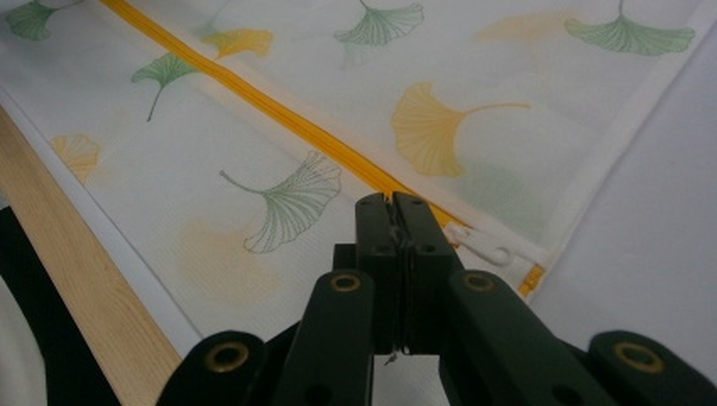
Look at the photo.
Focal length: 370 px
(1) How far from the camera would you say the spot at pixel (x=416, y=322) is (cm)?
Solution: 7.4
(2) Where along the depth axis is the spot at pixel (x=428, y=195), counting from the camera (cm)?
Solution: 15.5
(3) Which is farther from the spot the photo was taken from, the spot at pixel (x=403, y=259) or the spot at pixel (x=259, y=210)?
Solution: spot at pixel (x=259, y=210)
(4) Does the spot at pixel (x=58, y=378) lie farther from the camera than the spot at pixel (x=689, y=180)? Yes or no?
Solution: Yes
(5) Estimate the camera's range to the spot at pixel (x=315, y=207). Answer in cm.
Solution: 16.1
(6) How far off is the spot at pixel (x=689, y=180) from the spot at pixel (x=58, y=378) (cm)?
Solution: 34.3
